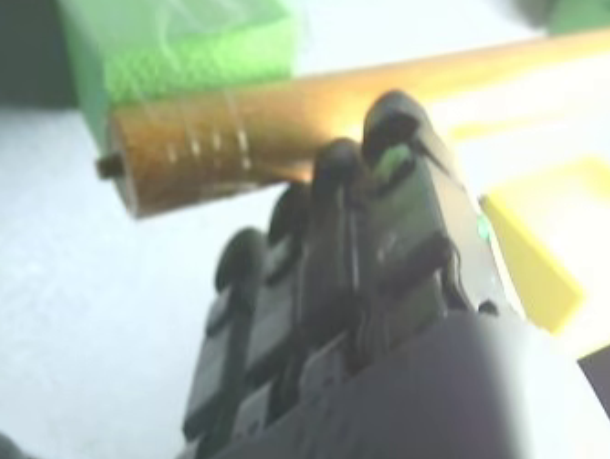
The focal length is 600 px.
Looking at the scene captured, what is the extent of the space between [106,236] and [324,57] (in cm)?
13.2

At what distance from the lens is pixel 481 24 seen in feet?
1.060

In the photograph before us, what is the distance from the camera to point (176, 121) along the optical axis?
0.167 m

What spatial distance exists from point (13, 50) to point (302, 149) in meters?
0.112

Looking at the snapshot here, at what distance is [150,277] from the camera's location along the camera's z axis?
0.328m

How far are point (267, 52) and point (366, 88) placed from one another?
0.033 m

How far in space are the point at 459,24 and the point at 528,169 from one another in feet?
0.519

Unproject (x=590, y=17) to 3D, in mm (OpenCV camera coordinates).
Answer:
(137, -100, 322)

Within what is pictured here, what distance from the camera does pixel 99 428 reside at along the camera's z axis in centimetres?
41.1

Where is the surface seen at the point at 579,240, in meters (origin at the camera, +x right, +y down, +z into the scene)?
(0.175, 0.009, 0.404)

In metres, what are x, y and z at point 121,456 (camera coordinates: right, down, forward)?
(-0.148, 0.181, 0.454)

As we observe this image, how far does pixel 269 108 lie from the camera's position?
7.05 inches

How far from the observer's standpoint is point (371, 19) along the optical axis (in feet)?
0.938

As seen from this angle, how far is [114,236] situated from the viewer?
29.4 cm

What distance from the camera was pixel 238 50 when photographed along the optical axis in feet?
0.586

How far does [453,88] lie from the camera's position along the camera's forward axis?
0.689 feet
